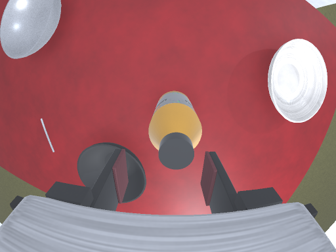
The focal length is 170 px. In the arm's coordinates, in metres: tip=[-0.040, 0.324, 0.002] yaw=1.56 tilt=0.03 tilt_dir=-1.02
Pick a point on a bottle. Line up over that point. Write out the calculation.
Bottle: at (175, 122)
Spot straight below the gripper: (168, 121)
Error right in the picture ≈ 0.007 m
Error up in the picture ≈ 0.001 m
Picture right, in the arm's axes = (cos(yaw), sin(yaw)) = (cos(1.56), sin(1.56)) = (0.011, 1.000)
Picture up, in the arm's axes = (-sin(yaw), cos(yaw)) = (-1.000, 0.011)
Move = error right × picture right + error up × picture up = 0.007 × (0.011, 1.000) + 0.001 × (-1.000, 0.011) = (-0.001, 0.007) m
Goal = tip + move = (-0.040, 0.324) + (-0.001, 0.007) = (-0.041, 0.331) m
Distance to move = √((-0.001)² + 0.007²) = 0.007 m
Already lined up (within 0.02 m)? 0.007 < 0.02, so yes
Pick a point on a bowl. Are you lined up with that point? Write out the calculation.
Bowl: at (99, 159)
Spot straight below the gripper: (168, 121)
Error right in the picture ≈ -0.142 m
Error up in the picture ≈ -0.129 m
Picture right, in the arm's axes = (cos(yaw), sin(yaw)) = (cos(1.56), sin(1.56)) = (0.011, 1.000)
Picture up, in the arm's axes = (-sin(yaw), cos(yaw)) = (-1.000, 0.011)
Move = error right × picture right + error up × picture up = -0.142 × (0.011, 1.000) + (-0.129) × (-1.000, 0.011) = (0.127, -0.143) m
Goal = tip + move = (-0.040, 0.324) + (0.127, -0.143) = (0.087, 0.181) m
Distance to move = √(0.127² + (-0.143)²) = 0.191 m
Lined up (within 0.02 m)? 0.191 ≥ 0.02, so no
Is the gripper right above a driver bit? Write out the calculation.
Driver bit: at (47, 135)
Spot straight below the gripper: (168, 121)
Error right in the picture ≈ -0.276 m
Error up in the picture ≈ -0.085 m
Picture right, in the arm's axes = (cos(yaw), sin(yaw)) = (cos(1.56), sin(1.56)) = (0.011, 1.000)
Picture up, in the arm's axes = (-sin(yaw), cos(yaw)) = (-1.000, 0.011)
Move = error right × picture right + error up × picture up = -0.276 × (0.011, 1.000) + (-0.085) × (-1.000, 0.011) = (0.082, -0.277) m
Goal = tip + move = (-0.040, 0.324) + (0.082, -0.277) = (0.042, 0.047) m
Distance to move = √(0.082² + (-0.277)²) = 0.289 m
Lined up (within 0.02 m)? 0.289 ≥ 0.02, so no
